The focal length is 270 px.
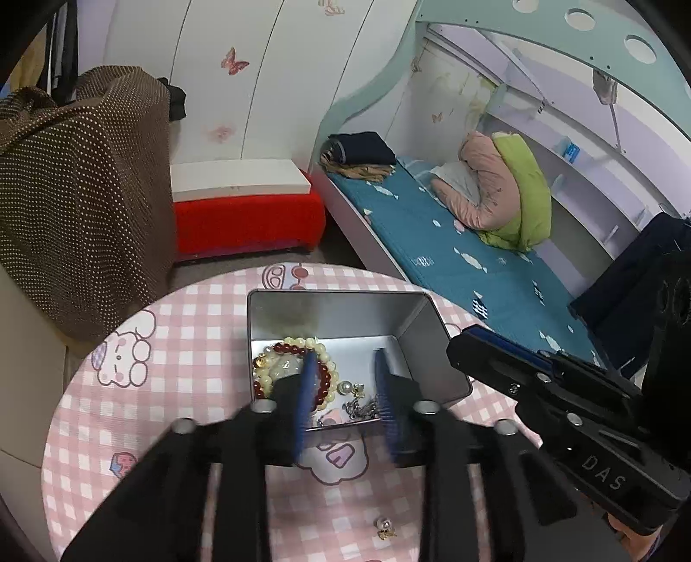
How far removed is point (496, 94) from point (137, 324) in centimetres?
223.7

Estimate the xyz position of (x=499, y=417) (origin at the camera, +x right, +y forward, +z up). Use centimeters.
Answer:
(16.6, 23.1, -13.8)

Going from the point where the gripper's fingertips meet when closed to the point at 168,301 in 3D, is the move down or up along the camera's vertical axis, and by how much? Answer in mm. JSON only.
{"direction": "up", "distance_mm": 24}

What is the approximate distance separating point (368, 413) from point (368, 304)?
0.090 m

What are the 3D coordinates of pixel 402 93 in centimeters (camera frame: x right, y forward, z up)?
(31.3, 119.5, 111.2)

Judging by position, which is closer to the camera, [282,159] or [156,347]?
[156,347]

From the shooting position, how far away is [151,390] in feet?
0.516

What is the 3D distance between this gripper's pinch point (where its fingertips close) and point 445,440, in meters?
0.074

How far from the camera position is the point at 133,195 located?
17.44 inches

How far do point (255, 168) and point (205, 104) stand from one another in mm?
417

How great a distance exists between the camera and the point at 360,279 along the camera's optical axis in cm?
31.1

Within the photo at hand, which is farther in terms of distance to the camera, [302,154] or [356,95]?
[302,154]

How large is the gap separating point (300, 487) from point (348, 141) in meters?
1.313

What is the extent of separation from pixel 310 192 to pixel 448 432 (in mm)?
1220

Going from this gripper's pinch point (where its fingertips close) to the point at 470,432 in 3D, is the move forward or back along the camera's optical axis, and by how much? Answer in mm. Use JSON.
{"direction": "back", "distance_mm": 65}

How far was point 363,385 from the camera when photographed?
21.8 cm

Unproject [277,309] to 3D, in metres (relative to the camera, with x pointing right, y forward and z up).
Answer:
(-0.050, 0.188, -0.014)

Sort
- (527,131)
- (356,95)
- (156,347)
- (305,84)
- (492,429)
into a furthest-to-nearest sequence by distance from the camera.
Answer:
1. (527,131)
2. (356,95)
3. (305,84)
4. (156,347)
5. (492,429)

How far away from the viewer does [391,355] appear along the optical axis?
24.7cm

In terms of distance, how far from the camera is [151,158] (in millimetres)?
540

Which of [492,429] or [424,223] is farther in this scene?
[424,223]

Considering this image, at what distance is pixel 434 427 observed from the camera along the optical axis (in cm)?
6.8

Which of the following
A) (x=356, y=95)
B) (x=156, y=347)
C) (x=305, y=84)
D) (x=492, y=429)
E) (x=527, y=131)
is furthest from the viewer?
(x=527, y=131)

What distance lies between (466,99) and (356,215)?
1280 millimetres

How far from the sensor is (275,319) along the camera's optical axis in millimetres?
197

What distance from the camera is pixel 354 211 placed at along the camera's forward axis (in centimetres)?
106.2

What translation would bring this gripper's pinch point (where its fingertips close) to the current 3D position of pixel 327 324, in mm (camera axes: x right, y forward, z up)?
(-16, 89, 6)
